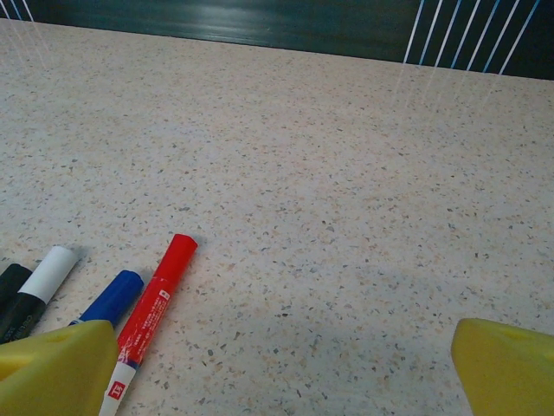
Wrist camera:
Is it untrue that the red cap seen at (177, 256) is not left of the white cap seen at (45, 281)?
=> no
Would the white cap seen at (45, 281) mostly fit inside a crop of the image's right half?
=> no
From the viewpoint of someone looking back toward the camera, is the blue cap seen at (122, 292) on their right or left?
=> right
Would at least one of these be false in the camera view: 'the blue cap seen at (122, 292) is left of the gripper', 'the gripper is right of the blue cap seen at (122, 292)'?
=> no
